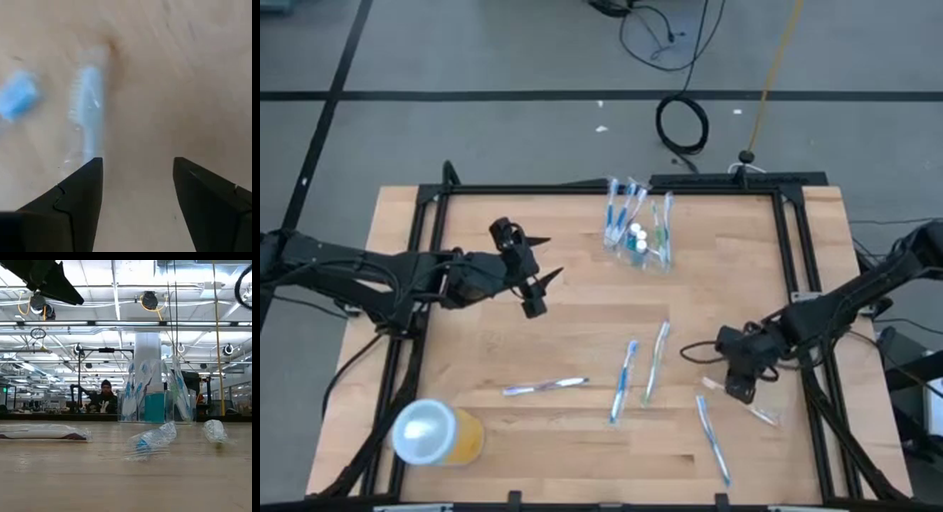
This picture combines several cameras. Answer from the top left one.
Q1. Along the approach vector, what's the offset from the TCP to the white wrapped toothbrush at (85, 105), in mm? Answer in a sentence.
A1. The gripper's remaining advance to be level with the white wrapped toothbrush at (85, 105) is 30 mm.

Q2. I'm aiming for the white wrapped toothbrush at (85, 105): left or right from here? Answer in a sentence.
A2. Aligning the TCP with the white wrapped toothbrush at (85, 105) requires a shift to the left.

